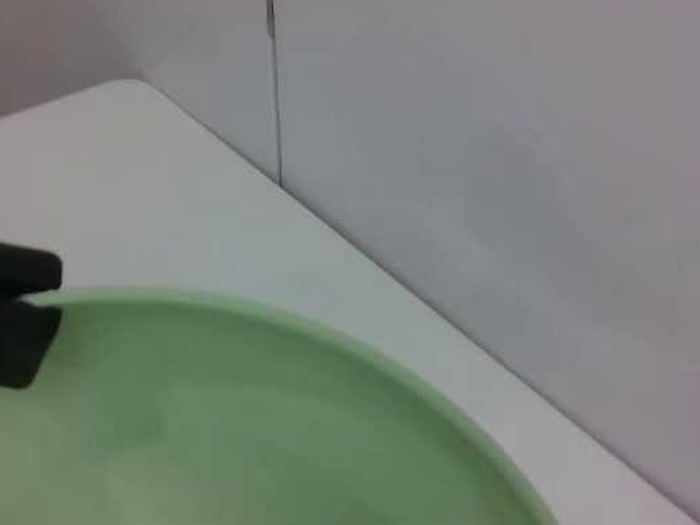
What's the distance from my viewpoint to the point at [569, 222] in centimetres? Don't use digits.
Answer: Forty centimetres
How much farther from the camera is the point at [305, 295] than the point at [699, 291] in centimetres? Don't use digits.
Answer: Seventeen centimetres
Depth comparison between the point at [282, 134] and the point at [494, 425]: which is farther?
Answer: The point at [282, 134]
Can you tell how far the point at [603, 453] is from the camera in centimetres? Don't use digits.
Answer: Forty-four centimetres
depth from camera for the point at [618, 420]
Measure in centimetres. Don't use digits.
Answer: Forty-three centimetres
